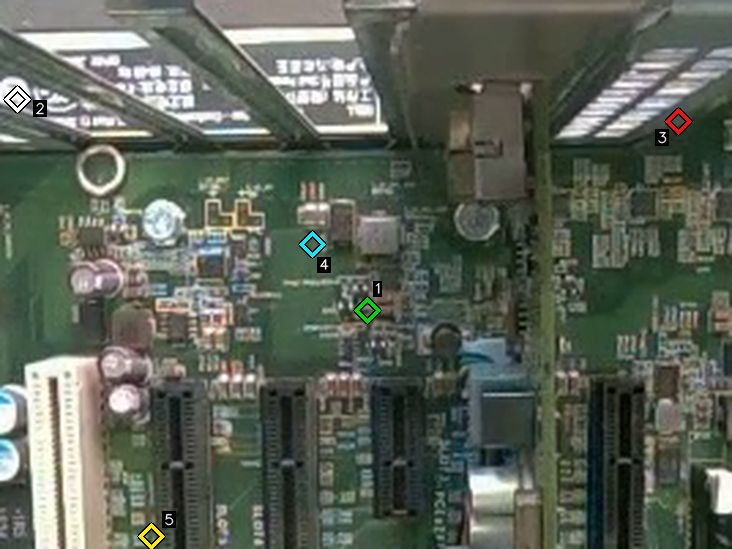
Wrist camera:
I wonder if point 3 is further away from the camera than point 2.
Yes.
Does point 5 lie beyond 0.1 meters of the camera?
Yes.
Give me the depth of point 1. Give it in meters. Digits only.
0.203
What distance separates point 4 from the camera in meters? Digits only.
0.204
